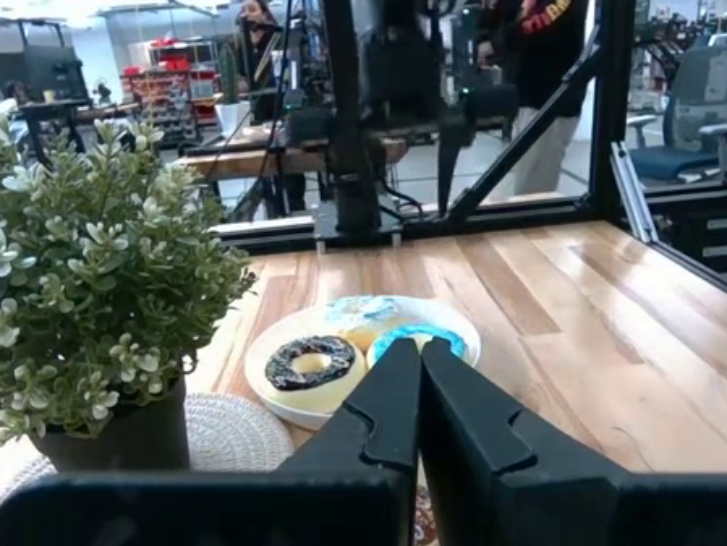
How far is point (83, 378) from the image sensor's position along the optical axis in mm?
220

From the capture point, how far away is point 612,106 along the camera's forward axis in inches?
28.81

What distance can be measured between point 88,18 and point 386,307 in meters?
4.12

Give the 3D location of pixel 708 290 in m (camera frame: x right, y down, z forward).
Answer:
(0.353, 0.018, 0.523)

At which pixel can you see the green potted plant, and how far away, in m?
(47, 289), 0.216 m

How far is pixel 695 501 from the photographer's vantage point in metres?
0.04

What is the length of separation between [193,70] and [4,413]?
374.8 centimetres

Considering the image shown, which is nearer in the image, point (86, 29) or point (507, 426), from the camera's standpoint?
point (507, 426)

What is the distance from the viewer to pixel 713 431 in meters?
0.34

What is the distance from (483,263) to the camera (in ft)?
2.15

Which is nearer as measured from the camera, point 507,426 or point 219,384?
point 507,426

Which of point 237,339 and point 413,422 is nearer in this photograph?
point 413,422

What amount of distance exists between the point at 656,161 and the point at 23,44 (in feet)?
13.83

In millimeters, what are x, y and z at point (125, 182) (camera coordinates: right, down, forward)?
(-113, -43, 251)

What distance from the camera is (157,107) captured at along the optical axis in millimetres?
3604

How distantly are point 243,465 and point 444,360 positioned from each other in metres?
0.29

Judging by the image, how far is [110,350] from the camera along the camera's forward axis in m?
0.23

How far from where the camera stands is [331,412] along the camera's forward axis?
14.58 inches
